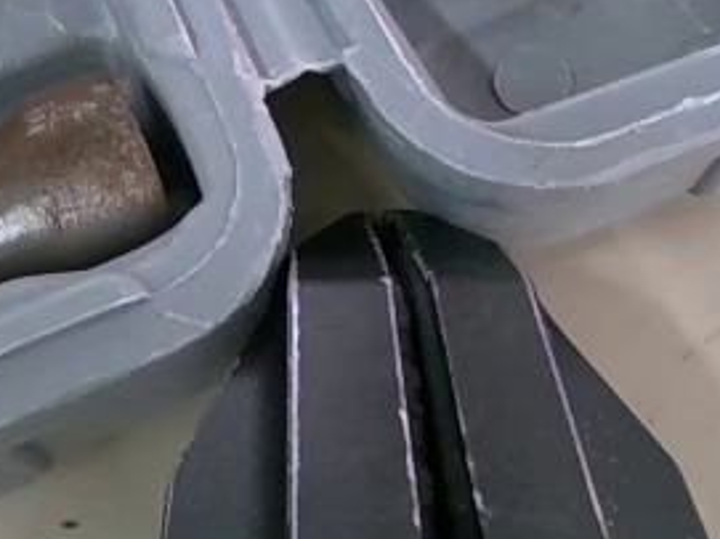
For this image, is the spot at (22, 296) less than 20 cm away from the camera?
yes
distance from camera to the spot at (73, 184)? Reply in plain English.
Maybe 8.5 cm.
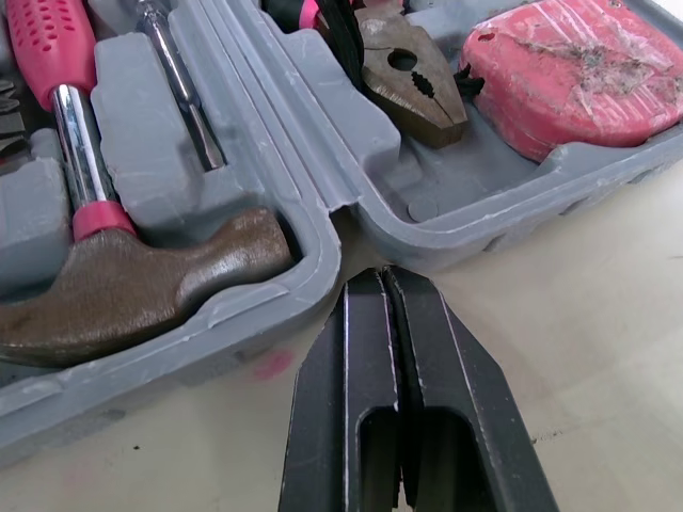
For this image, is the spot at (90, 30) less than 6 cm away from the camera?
no
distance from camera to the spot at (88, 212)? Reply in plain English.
Maybe 9.3 cm.
